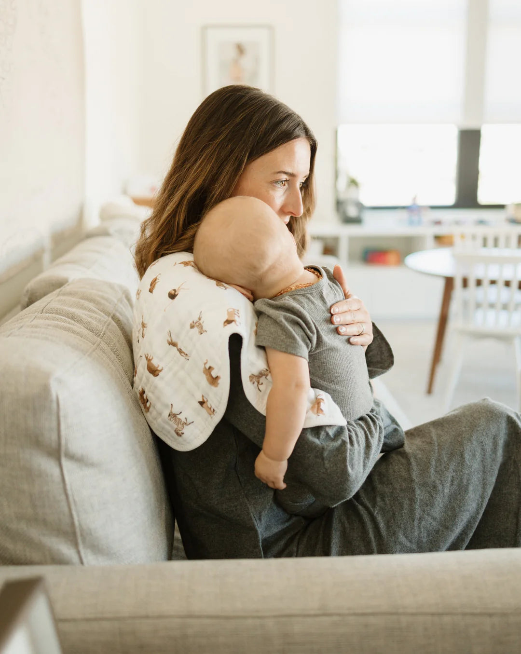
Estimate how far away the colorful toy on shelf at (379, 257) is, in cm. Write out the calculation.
Opposite edges: (363, 257), (400, 257)
Real size ≈ 29.1 cm
Size in the image = 400 - 363 = 37 px
Focal length ≈ 630 px
Distance from the camera = focal length × real size / size in the image = 630 × 29.1 / 37 = 495.5 cm
